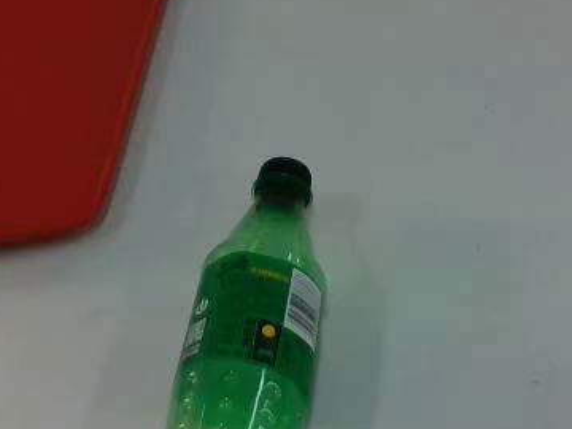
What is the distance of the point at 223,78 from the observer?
24.79 inches

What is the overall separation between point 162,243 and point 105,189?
51 mm

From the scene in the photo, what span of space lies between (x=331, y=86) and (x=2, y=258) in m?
0.227

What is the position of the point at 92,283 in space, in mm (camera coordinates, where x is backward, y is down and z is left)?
(-518, 37, 103)

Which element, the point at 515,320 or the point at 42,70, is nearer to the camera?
the point at 515,320

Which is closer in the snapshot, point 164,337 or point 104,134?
point 164,337

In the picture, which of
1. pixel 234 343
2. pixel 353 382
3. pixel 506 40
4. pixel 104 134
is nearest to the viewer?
pixel 234 343

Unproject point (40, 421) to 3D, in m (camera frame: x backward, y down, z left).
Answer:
(-0.460, 0.099, 0.117)

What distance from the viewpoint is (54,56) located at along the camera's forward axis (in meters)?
0.651

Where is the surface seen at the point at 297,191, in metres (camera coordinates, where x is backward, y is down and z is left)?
(-0.501, -0.012, -0.006)

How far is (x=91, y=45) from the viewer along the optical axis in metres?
0.658

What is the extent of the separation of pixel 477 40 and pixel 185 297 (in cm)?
27.0

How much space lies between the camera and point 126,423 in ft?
1.494

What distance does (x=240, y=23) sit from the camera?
2.194ft

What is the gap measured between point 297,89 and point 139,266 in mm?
166

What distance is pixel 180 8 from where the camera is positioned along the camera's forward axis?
686mm

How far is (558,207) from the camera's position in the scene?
1.742 feet

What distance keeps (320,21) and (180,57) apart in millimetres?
98

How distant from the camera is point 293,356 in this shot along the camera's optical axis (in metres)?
0.414

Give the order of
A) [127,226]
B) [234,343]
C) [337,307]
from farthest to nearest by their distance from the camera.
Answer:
[127,226] > [337,307] > [234,343]

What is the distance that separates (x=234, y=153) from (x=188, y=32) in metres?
0.127

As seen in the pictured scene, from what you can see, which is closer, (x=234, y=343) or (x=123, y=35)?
(x=234, y=343)

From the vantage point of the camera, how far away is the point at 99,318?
500 millimetres
